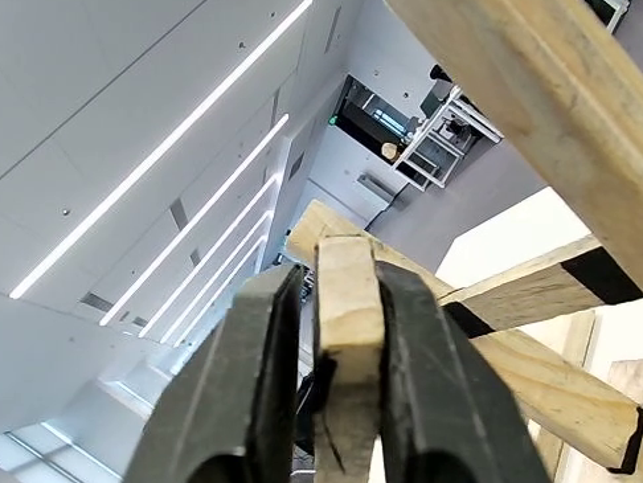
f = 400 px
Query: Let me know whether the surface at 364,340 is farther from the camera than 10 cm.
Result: no
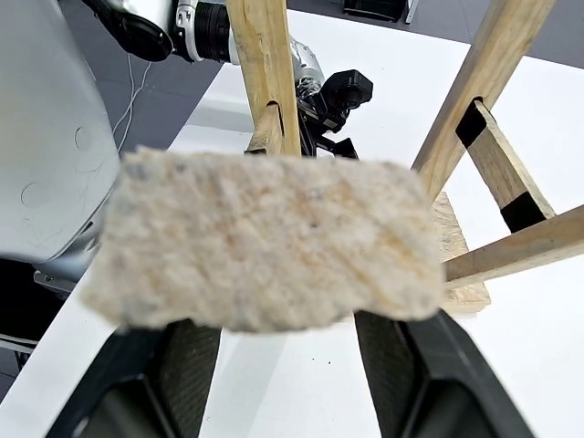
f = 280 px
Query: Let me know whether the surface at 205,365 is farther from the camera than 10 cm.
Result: no
